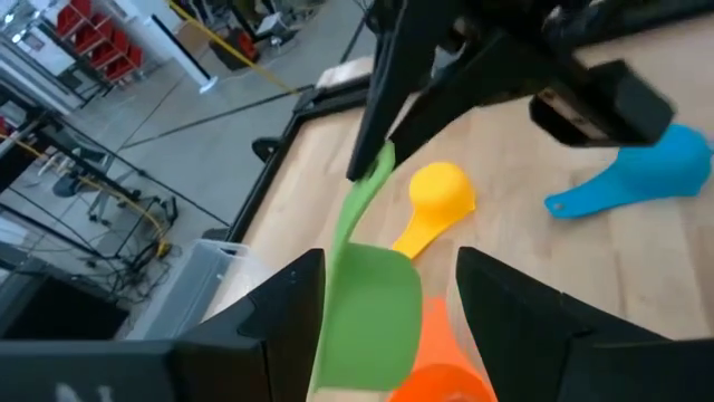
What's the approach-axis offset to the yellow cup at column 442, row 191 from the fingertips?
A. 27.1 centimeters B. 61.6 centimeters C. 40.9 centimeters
A. 27.1 centimeters
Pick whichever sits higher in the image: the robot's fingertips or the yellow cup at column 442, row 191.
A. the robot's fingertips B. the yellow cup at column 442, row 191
B. the yellow cup at column 442, row 191
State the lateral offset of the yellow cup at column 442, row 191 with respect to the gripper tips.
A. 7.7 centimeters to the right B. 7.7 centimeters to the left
A. 7.7 centimeters to the right
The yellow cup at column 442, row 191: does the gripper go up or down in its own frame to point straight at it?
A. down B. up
A. down
